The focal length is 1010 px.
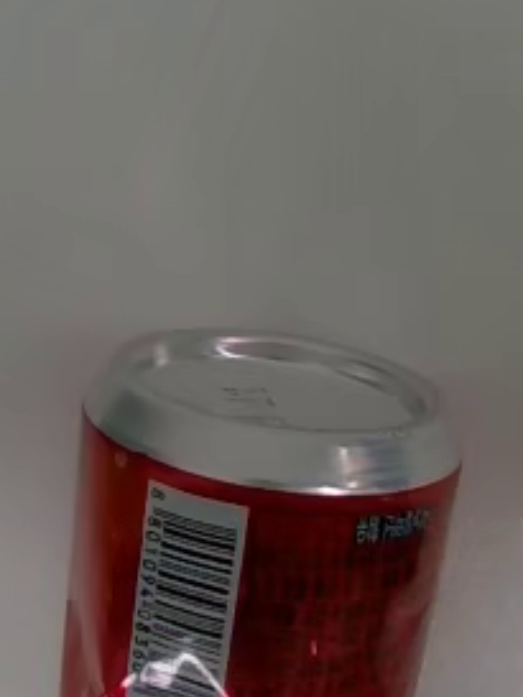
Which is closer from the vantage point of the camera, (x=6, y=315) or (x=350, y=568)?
(x=350, y=568)

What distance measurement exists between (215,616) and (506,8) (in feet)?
0.307

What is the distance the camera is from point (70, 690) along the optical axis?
5.43 inches

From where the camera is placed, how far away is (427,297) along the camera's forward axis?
0.515ft

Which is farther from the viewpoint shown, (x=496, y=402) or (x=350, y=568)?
(x=496, y=402)

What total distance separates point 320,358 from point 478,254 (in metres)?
0.029

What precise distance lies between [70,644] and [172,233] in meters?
0.066

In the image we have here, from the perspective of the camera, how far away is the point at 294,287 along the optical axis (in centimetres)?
16.1

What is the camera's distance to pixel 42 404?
0.175m

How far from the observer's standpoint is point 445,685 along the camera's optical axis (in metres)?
0.172

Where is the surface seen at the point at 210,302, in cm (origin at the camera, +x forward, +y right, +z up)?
(16.4, -0.8, 0.7)

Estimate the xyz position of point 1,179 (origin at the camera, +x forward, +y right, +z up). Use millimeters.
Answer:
(167, -44, 28)

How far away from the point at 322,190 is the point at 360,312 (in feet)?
0.066

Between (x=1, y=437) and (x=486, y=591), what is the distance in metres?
0.088

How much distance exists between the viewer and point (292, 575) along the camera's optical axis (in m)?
0.117

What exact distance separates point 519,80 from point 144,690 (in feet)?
0.325

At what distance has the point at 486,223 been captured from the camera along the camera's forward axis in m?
0.152

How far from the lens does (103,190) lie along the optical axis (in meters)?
0.164

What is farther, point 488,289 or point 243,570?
point 488,289

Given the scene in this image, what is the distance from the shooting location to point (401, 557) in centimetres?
12.3

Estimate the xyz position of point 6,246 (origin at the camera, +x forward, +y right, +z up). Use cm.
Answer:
(17.0, -4.3, 1.7)
